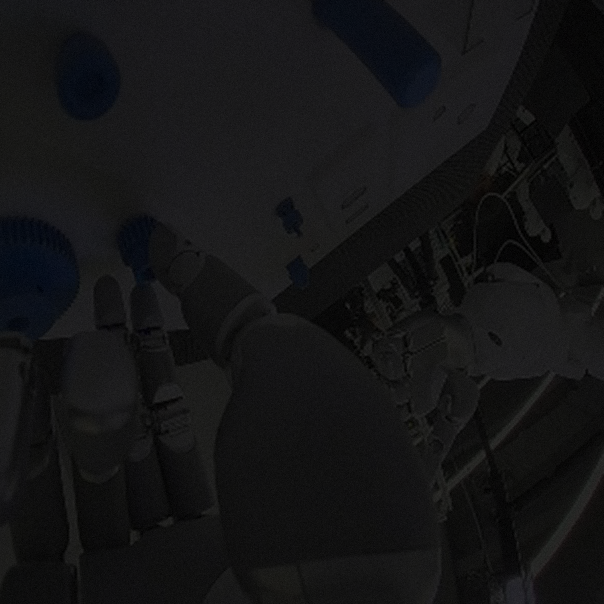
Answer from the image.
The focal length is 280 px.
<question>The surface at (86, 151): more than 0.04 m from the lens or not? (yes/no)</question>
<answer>yes</answer>
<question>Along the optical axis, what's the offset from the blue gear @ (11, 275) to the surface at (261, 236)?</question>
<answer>About 0.147 m.</answer>
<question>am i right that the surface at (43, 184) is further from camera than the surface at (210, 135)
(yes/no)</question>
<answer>no</answer>
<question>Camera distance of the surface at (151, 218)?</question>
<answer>I'd say 0.115 m.</answer>
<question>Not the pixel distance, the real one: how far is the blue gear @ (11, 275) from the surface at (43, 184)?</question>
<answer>0.030 m</answer>
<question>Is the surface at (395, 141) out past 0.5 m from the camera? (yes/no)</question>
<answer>no</answer>
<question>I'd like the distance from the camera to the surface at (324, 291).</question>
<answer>Close to 0.545 m.</answer>
